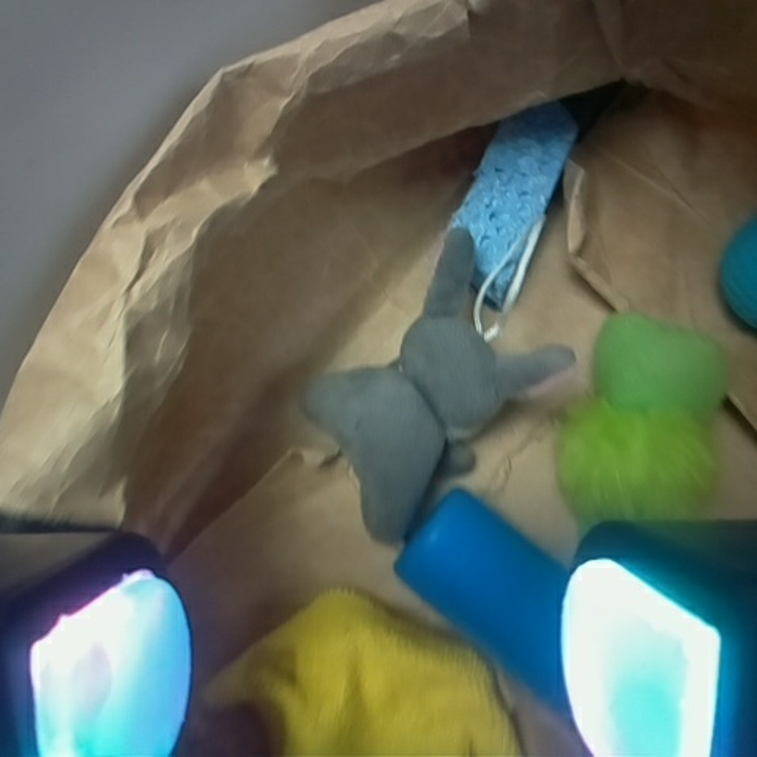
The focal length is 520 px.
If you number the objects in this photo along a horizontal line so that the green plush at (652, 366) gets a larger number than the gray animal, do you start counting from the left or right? left
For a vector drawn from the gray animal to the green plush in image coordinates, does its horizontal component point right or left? right
